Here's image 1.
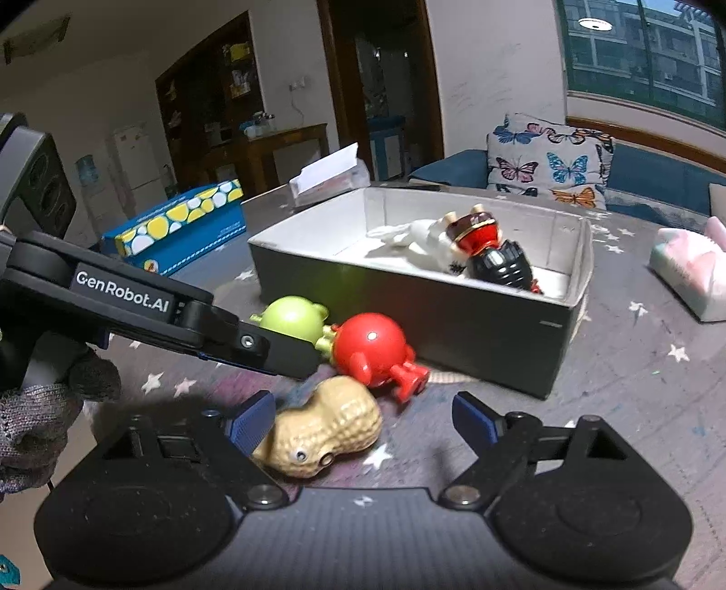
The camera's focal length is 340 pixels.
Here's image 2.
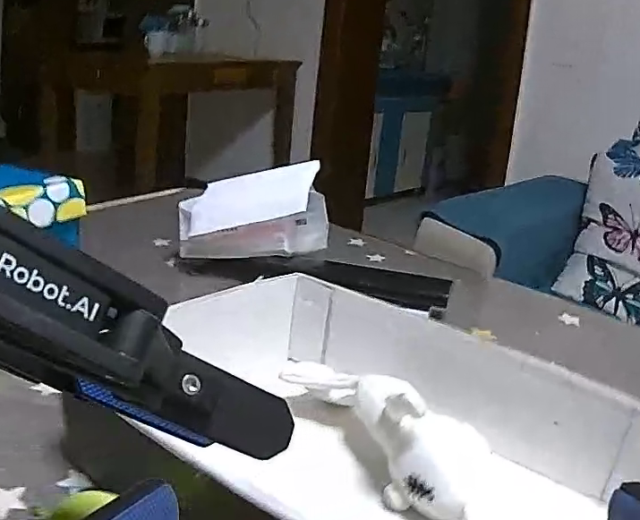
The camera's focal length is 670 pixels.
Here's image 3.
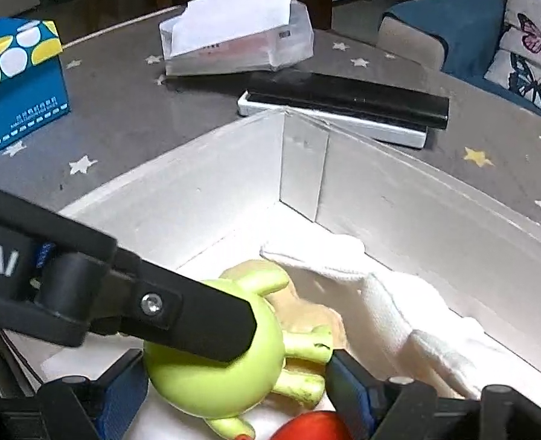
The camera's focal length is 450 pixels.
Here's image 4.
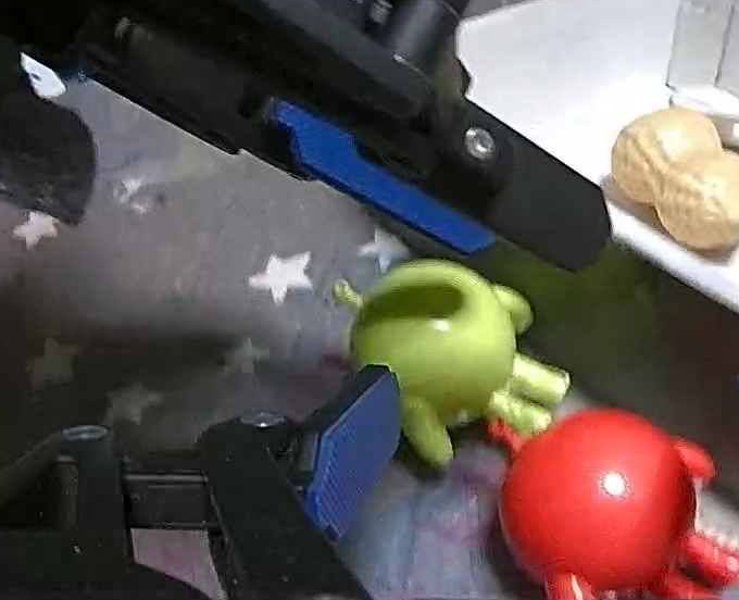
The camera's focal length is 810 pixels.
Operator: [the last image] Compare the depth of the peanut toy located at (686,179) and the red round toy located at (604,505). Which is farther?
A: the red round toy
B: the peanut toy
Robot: B
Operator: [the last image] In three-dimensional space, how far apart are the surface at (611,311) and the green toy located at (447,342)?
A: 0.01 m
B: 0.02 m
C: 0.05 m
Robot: C
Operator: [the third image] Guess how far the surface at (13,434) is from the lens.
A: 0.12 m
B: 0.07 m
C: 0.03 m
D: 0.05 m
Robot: B
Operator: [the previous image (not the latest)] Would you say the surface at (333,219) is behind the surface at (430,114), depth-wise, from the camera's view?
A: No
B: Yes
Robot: A
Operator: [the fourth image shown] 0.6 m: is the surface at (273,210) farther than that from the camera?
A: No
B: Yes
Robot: A
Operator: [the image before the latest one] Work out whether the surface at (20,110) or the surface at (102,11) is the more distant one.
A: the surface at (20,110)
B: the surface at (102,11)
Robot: B
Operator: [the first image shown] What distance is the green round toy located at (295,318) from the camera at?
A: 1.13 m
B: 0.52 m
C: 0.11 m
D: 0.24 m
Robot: D
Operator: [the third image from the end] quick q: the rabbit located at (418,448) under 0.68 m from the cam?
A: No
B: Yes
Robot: B
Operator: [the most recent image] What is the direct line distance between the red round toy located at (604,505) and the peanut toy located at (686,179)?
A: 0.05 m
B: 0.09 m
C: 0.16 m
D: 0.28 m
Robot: C
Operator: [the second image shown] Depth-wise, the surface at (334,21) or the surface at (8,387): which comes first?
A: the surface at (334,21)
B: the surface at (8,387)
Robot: B
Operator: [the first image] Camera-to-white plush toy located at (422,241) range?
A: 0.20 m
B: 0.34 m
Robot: B
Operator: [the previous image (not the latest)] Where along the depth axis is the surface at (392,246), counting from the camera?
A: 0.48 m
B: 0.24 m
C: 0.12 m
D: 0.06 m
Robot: B
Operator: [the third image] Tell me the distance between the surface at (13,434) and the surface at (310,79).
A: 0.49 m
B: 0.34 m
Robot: B
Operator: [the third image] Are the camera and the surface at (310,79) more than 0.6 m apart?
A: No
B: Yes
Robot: A
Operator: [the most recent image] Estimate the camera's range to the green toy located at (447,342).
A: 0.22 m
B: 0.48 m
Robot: A
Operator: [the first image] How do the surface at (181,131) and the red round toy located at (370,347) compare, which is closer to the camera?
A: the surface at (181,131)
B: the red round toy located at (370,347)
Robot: B
